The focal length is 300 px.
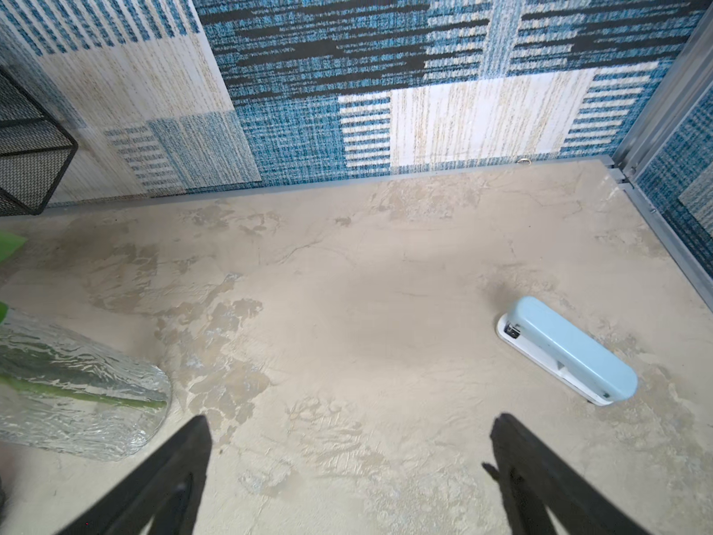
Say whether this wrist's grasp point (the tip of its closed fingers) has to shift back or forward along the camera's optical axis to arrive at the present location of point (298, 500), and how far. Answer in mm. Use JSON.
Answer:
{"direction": "forward", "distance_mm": 157}

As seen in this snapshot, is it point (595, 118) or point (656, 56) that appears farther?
point (595, 118)

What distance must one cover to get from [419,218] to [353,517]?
311mm

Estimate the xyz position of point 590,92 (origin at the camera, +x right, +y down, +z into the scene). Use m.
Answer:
(0.308, -0.215, 0.399)

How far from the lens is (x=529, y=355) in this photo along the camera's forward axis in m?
0.29

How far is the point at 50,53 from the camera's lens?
0.35 metres

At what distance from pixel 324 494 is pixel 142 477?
0.752 feet

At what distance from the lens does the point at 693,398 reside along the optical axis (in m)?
0.27

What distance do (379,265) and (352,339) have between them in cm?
9.3

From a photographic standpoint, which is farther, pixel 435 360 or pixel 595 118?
pixel 595 118

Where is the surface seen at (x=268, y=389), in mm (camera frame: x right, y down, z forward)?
(-89, 115, 304)

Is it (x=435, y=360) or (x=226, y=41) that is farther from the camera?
(x=226, y=41)

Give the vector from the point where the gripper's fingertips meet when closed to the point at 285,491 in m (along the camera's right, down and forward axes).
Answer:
(-0.059, 0.129, 0.162)

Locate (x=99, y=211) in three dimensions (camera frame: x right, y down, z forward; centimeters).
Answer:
(-41.4, -8.4, 47.6)

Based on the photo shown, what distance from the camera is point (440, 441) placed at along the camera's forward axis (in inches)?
10.54

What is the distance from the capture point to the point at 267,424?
0.29 m

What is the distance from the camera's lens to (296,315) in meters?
0.34

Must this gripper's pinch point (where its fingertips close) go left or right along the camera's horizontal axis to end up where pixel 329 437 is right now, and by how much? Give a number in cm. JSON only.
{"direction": "left", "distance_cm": 2.3}

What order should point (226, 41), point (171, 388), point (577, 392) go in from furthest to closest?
point (226, 41)
point (171, 388)
point (577, 392)

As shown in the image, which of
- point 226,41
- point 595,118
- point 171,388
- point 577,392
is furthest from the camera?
point 595,118

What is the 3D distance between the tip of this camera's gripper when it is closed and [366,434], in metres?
0.20

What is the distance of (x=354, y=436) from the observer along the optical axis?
275mm

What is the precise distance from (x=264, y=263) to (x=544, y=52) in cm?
42.1

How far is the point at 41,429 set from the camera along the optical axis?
19.9 centimetres

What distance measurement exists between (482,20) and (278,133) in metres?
0.28

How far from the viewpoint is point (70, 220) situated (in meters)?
0.47

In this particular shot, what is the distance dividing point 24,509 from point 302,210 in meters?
0.39
